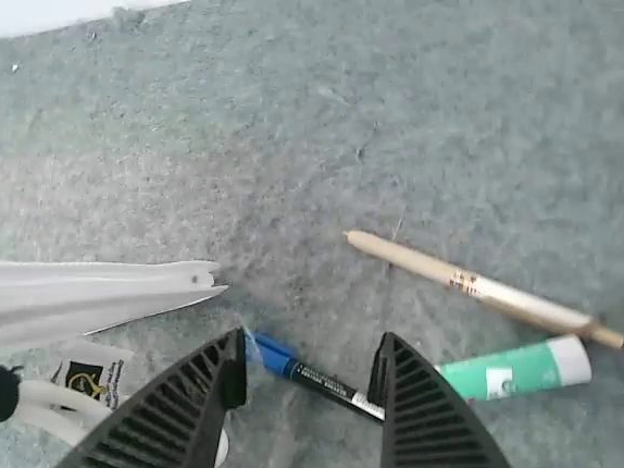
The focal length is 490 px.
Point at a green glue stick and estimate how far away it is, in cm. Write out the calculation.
Location: (554, 364)
Edges: (510, 351), (518, 394)
Apparent size = sqrt((518 - 510)^2 + (394 - 351)^2) = 44 px
True size: about 1.8 cm
Depth = focal length * true size / apparent size = 490 * 1.8 / 44 = 20.0 cm
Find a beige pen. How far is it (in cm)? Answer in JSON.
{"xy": [562, 320], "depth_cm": 22.1}
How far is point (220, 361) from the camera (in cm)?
11.6
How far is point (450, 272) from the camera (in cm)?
25.0
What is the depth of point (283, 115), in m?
0.35
